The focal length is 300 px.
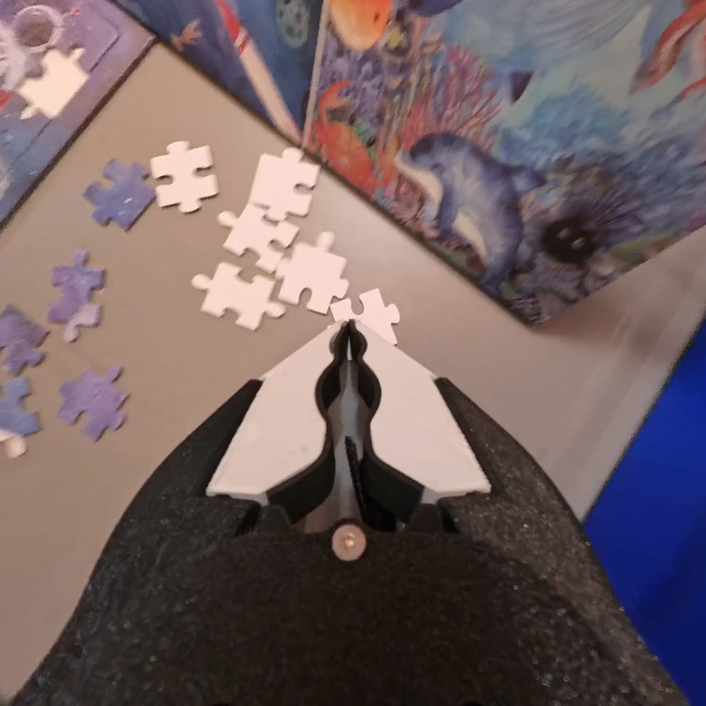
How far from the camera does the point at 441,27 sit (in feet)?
0.32

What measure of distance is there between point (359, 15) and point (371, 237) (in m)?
0.08

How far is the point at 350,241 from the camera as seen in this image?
0.16 meters

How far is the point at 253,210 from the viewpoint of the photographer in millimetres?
159

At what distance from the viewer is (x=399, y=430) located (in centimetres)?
7.8

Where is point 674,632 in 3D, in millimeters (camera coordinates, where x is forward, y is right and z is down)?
(96, 104, 91)

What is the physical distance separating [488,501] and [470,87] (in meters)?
0.13

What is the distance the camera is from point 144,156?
0.531 ft

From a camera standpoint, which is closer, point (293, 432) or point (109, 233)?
point (293, 432)

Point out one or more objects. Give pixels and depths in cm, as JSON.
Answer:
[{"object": "box", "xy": [496, 153], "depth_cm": 11.1}]

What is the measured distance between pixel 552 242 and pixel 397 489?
0.382ft

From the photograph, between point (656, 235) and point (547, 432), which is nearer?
point (656, 235)

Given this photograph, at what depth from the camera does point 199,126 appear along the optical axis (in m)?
0.16

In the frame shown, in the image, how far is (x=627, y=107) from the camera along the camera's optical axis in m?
0.09

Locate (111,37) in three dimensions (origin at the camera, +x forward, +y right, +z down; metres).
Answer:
(0.163, -0.132, -0.173)

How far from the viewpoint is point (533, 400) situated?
152mm

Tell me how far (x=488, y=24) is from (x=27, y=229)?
0.767ft

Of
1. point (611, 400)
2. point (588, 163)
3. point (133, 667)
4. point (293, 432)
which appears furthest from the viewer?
point (611, 400)
